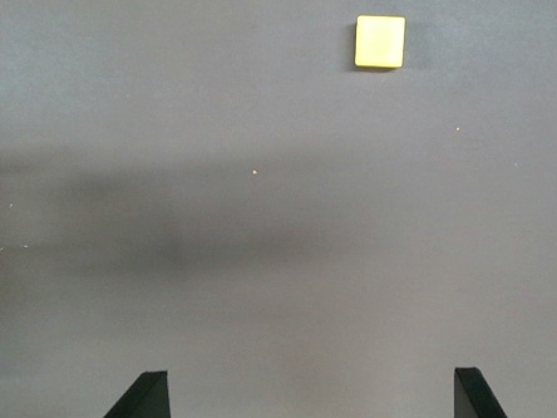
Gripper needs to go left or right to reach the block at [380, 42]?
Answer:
Right
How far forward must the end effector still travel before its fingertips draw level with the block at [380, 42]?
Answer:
366 millimetres
